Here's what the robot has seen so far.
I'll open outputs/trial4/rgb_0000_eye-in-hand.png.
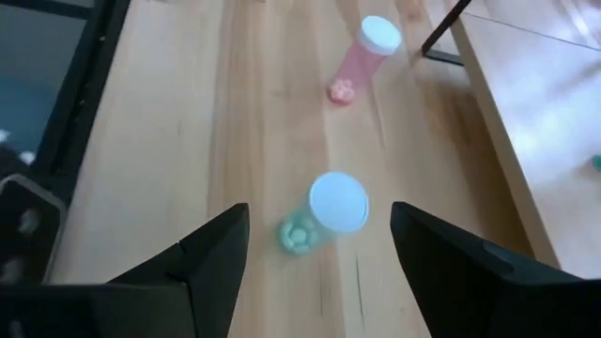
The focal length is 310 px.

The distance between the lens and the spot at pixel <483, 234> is 8.3 inches.
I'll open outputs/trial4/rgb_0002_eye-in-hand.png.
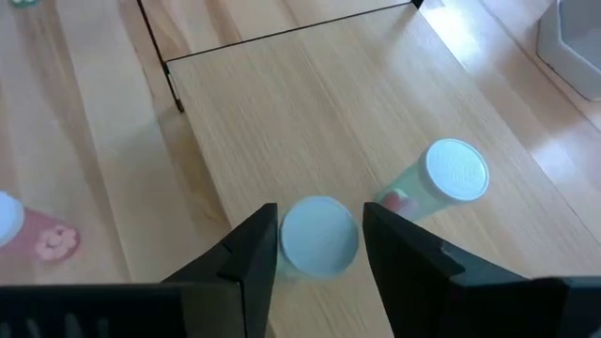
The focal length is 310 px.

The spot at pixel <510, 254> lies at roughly 6.7 inches from the camera.
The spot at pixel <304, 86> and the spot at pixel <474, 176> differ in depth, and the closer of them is the spot at pixel <474, 176>.
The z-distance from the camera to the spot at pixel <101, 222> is 7.4 inches.
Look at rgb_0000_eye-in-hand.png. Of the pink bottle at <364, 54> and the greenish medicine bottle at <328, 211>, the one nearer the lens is the greenish medicine bottle.
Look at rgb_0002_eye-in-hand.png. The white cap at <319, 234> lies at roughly 3.9 inches from the camera.
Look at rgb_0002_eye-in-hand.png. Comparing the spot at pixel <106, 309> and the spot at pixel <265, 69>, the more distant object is the spot at pixel <265, 69>.
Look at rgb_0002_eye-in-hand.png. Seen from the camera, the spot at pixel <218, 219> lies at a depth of 7.8 inches.
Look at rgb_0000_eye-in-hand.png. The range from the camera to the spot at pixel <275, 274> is 6.3 inches.
